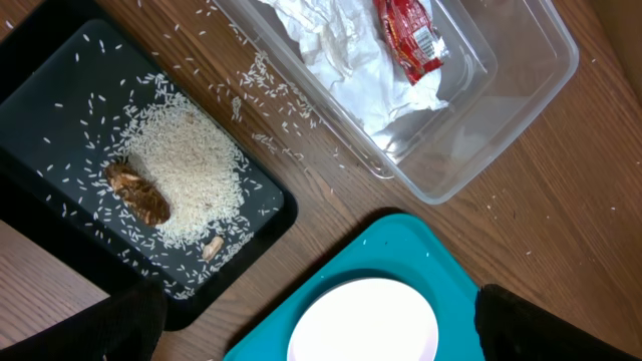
| lateral correction for the red wrapper at pixel column 415, row 43 | right |
| side shift to align with the white bowl at pixel column 368, row 322 (inches; positive means right) | 2.2 |
| the black tray at pixel column 50, row 79 side relative to gripper (left/right) | left |
